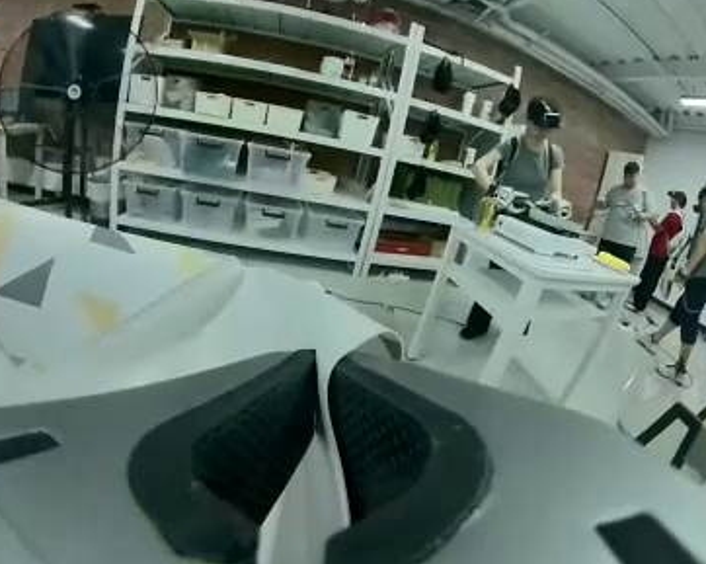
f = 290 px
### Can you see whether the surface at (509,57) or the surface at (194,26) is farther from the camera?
surface at (509,57)

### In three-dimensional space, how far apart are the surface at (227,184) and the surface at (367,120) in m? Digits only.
1.11

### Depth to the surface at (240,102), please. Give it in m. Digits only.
1.62

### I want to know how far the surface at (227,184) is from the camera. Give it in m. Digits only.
1.85

